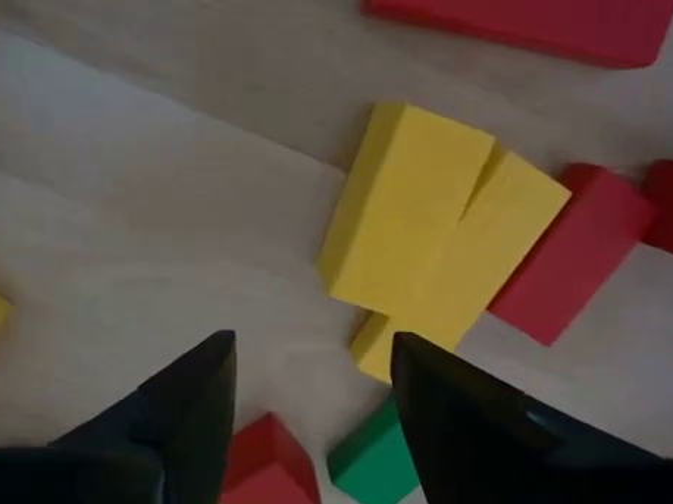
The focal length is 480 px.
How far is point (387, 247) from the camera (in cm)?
14.2
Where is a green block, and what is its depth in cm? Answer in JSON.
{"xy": [372, 469], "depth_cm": 18.5}
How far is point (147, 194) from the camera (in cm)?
16.1
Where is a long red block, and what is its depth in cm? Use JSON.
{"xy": [600, 31], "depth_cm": 14.1}
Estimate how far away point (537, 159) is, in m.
0.17
